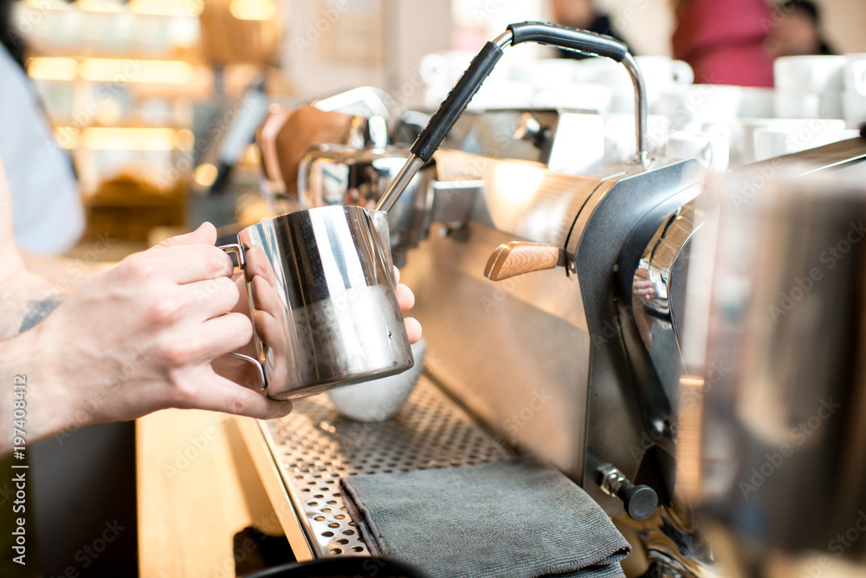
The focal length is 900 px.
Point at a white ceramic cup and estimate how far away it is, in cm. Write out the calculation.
Position in the image: (795, 136)
Opposite edges: (754, 145), (844, 126)
Size in pixels = sqrt((844 - 754)**2 + (145 - 126)**2) = 92 px
Real size ~ 8.1 cm
Distance from the camera = focal length * real size / size in pixels = 900 * 8.1 / 92 = 79.2 cm
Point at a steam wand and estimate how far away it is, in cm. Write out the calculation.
Position in the image: (487, 66)
Opposite edges: (376, 204), (623, 45)
Size in pixels = sqrt((623 - 376)**2 + (204 - 45)**2) = 294 px
Real size ~ 25.2 cm
Distance from the camera = focal length * real size / size in pixels = 900 * 25.2 / 294 = 77.1 cm
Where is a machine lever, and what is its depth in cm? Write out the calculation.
Position in the image: (522, 259)
Opposite edges: (484, 267), (565, 252)
Size in pixels = sqrt((565 - 484)**2 + (267 - 252)**2) = 82 px
Real size ~ 6.8 cm
Distance from the camera = focal length * real size / size in pixels = 900 * 6.8 / 82 = 74.6 cm
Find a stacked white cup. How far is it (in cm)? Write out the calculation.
Position in the image: (809, 87)
Opposite edges: (776, 93), (842, 80)
Size in pixels = sqrt((842 - 776)**2 + (93 - 80)**2) = 67 px
Real size ~ 6.9 cm
Distance from the camera = focal length * real size / size in pixels = 900 * 6.9 / 67 = 92.7 cm
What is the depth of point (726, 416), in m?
0.49
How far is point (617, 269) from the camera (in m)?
0.79
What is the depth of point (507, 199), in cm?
89.4
